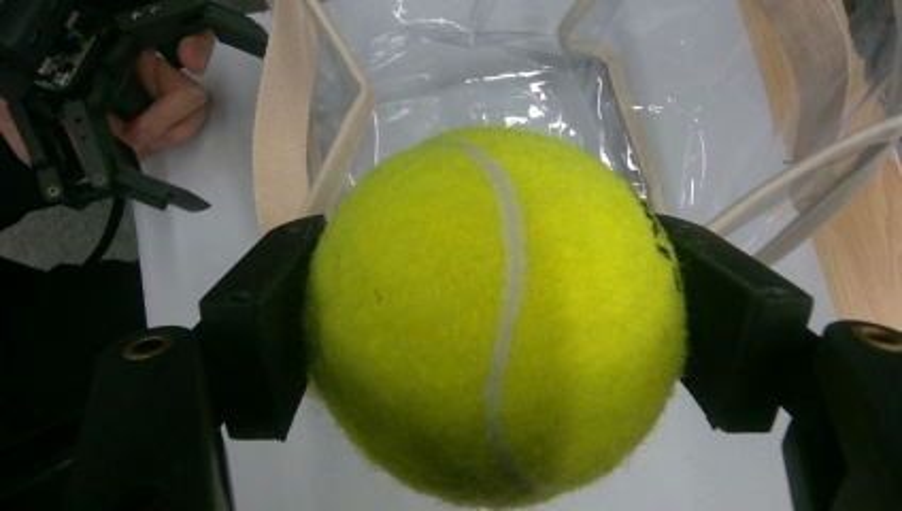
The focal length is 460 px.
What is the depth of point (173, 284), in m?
0.346
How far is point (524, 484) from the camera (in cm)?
6.9
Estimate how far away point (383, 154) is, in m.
0.362
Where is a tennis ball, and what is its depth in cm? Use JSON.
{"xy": [496, 309], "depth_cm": 6.6}
